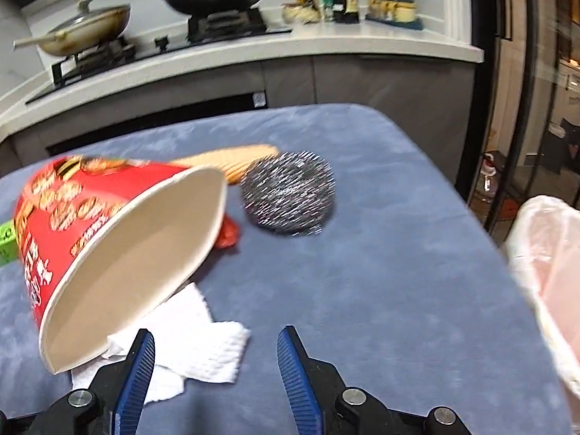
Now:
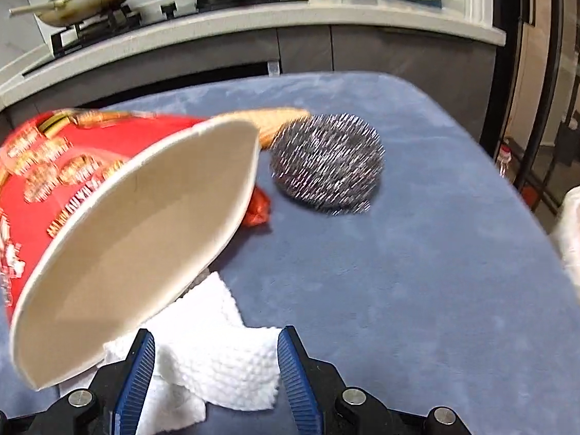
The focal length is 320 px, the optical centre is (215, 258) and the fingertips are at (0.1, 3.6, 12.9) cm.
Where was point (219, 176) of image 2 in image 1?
[195, 211]
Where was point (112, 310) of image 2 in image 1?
[115, 310]
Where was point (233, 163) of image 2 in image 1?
[206, 202]
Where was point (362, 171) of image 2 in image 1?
[312, 201]
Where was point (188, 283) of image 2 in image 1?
[172, 292]
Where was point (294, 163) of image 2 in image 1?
[257, 196]
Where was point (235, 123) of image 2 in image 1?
[207, 171]
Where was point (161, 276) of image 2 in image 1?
[150, 287]
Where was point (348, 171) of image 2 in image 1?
[301, 201]
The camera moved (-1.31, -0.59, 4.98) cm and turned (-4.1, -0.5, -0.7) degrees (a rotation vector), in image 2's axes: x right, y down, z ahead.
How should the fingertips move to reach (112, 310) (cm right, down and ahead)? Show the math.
Match in image 1: (115, 310)
Lens distortion: small
Without the rotation = (115, 310) rotated by (4.1, 0.5, 0.7) degrees = (118, 285)
Disparity in y = 285 - 310 = -25 px
Pixels from centre = 285 - 258 = 27 px
Depth = (focal length * move down - pixels from centre * move ahead) / disparity = (320 * (-0.59) - 27 * 4.98) / (-25) = (-188.8 - 134.46) / (-25) = -323.26 / (-25) = 12.9 cm
Right of the camera: about -4.3 cm
Down from the camera: about 2.2 cm
From the fingertips = (right, down, depth) - fingertips = (-4.3, 2.2, 12.9) - (0.1, 3.6, 12.9) = (-4.4, -1.4, 0.0) cm
Between the fingers? maybe
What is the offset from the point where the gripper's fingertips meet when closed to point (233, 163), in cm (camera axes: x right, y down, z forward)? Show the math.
Match in image 1: (206, 202)
Lens distortion: too large to triangulate
Estimated depth: about 14.9 cm
Right of the camera: about 0.9 cm
Down from the camera: about -4.6 cm
From the fingertips = (right, down, depth) - fingertips = (0.9, -4.6, 14.9) - (0.1, 3.6, 12.9) = (0.8, -8.2, 2.0) cm
Between the fingers? no
